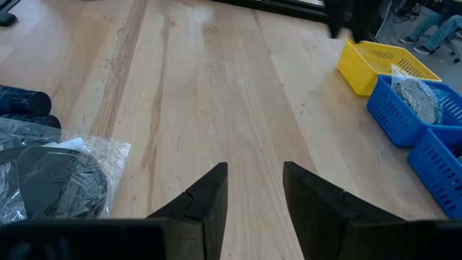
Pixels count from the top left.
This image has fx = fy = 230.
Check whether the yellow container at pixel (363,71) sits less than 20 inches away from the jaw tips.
yes
